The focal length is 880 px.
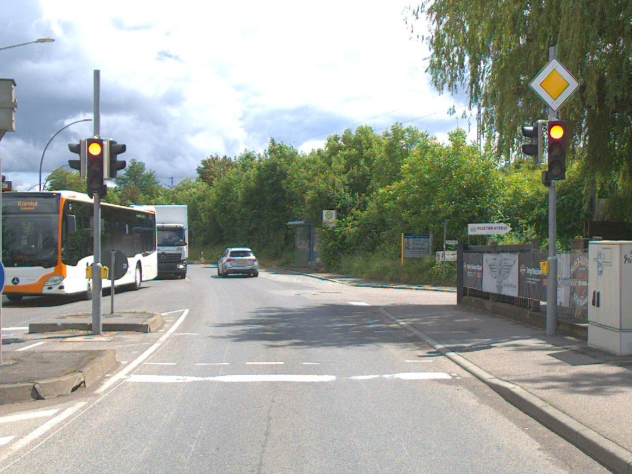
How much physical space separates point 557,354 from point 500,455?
512cm

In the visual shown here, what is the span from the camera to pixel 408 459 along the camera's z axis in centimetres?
630

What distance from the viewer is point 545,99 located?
44.4ft

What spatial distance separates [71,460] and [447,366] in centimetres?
594

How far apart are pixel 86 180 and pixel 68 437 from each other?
8379mm

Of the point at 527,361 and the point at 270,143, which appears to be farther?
the point at 270,143

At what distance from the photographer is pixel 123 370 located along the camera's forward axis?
10925 millimetres

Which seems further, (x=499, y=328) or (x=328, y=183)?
(x=328, y=183)

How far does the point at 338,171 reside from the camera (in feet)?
173

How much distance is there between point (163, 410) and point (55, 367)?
2.19m

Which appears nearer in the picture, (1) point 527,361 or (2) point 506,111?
(1) point 527,361

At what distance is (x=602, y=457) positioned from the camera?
6.28 m

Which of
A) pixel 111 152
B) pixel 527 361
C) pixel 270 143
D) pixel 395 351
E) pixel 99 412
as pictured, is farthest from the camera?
pixel 270 143

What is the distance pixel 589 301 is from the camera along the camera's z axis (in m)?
12.7

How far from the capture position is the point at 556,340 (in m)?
12.8

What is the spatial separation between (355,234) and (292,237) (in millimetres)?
19066

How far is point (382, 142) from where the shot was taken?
53.3m

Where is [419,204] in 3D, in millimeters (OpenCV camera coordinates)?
(4829, -1433, 40793)

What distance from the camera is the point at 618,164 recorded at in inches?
942

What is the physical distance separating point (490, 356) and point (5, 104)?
21.6 feet

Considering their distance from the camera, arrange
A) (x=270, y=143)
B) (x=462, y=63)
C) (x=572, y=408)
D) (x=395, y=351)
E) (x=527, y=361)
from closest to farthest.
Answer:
(x=572, y=408), (x=527, y=361), (x=395, y=351), (x=462, y=63), (x=270, y=143)

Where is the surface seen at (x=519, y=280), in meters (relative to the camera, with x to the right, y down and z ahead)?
(3.87, 0.80, 16.64)

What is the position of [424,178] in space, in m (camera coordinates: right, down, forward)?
(5.27, -2.68, 42.48)
